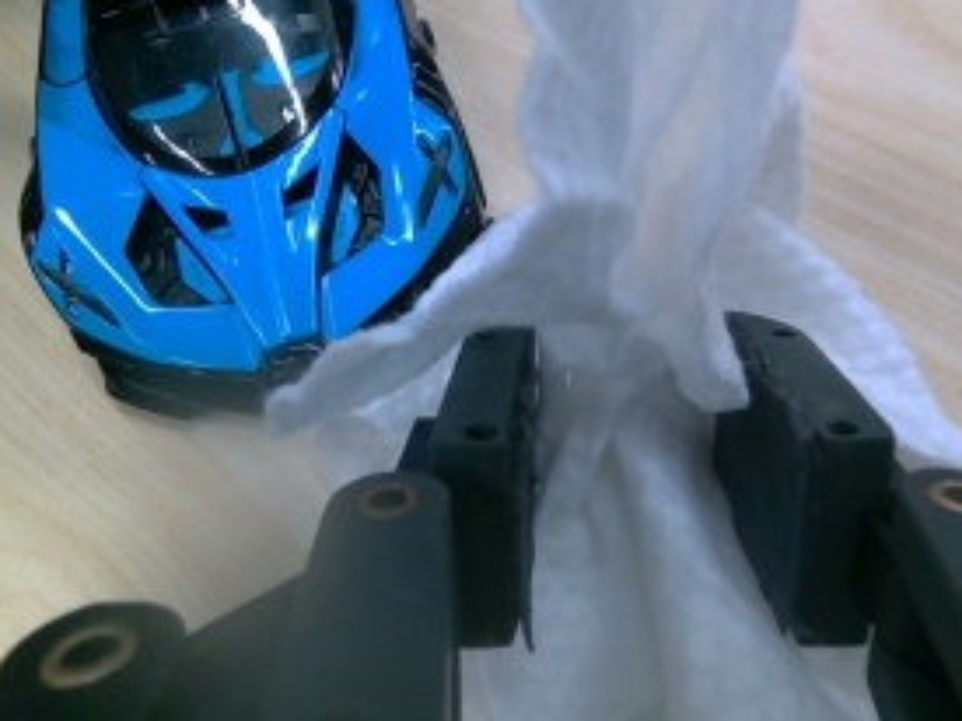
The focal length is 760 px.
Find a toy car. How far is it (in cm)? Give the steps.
Location: (243, 159)
Edges: (33, 166), (474, 166)
Size in pixels = 474 − 33 = 441 px
Actual size ≈ 6.6 cm
Distance = focal length × actual size / size in pixels = 760 × 6.6 / 441 = 11.4 cm
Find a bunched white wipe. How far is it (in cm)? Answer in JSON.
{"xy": [662, 229], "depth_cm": 10.4}
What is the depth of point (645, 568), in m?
0.088
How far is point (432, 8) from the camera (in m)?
0.160
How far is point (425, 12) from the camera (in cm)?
16.0
